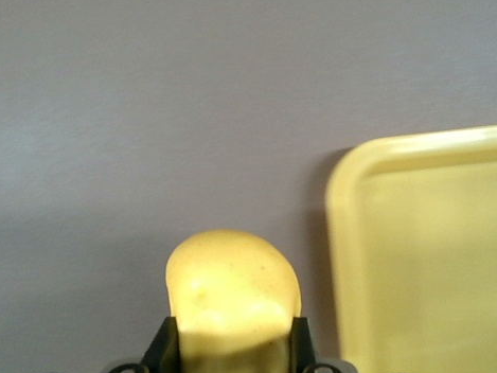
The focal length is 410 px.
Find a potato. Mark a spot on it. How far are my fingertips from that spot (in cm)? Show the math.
Where the fingertips would meet: at (237, 357), depth ≈ 16.4 cm
Potato: at (230, 309), depth ≈ 14.2 cm
Forward = object depth - fingertip depth = 14.2 - 16.4 = -2.2 cm
Right of the fingertips ≈ -0.1 cm
Down from the fingertips ≈ -2.5 cm
Total distance = sqrt(forward^2 + right^2 + down^2) = sqrt((-2.2)^2 + (-0.1)^2 + (-2.5)^2) = 3.3 cm
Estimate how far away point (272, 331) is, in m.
0.145
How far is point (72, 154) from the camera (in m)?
0.282
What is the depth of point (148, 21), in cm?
27.1
